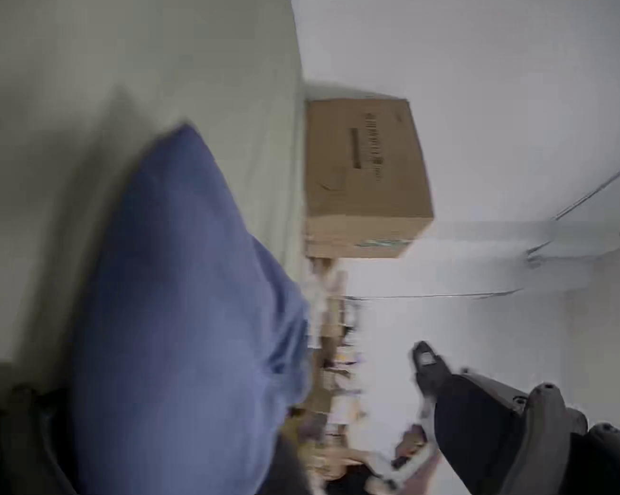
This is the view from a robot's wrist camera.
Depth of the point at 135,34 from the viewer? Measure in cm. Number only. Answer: 6.5
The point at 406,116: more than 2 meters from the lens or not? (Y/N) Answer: N
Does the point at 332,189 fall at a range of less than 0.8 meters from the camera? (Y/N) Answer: N
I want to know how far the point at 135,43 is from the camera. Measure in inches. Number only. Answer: 2.7
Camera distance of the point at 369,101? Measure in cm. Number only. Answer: 113.3
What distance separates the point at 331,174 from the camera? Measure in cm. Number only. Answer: 100.9
